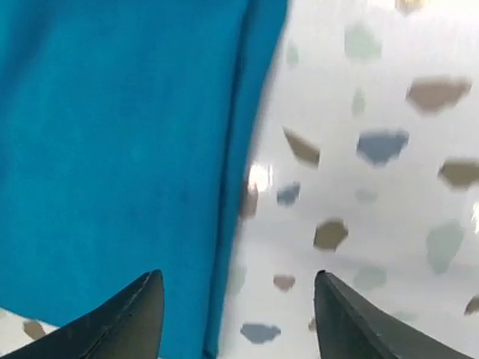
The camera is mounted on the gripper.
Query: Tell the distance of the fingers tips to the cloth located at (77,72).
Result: 126 mm
